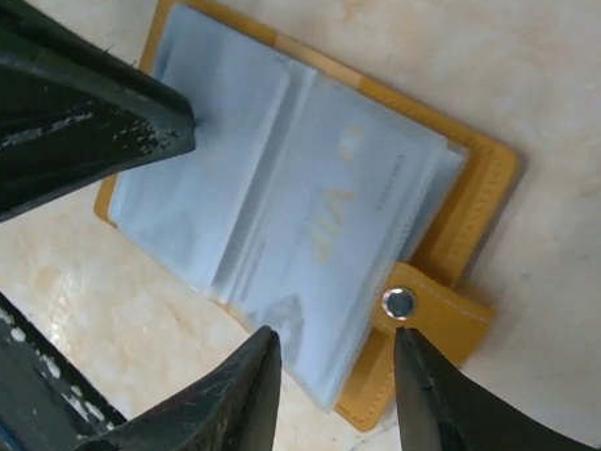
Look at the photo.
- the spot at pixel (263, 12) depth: 213 mm
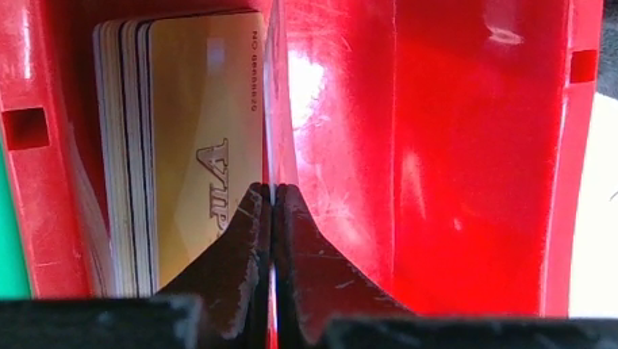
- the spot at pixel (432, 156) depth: 170 mm
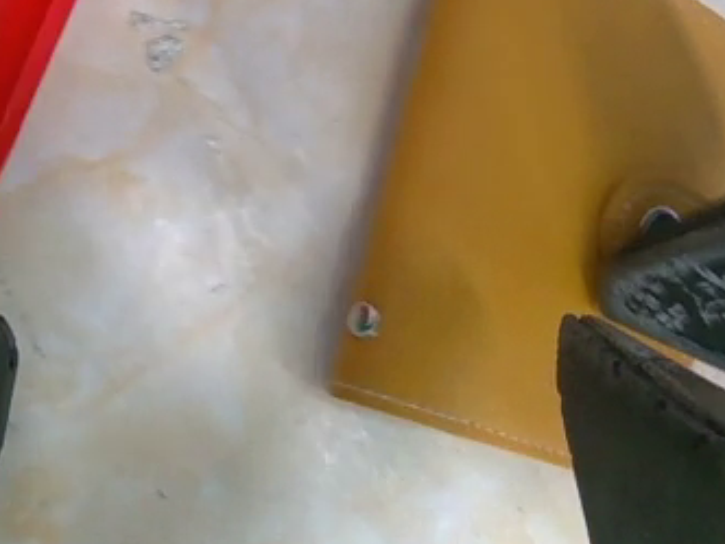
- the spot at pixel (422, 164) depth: 185 mm
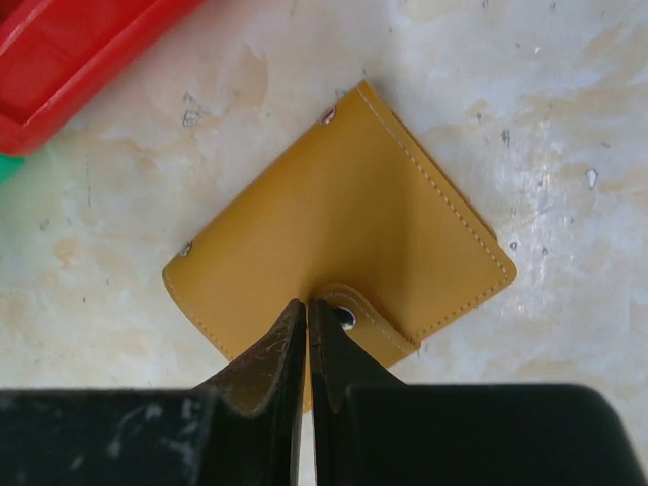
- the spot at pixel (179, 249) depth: 178 mm
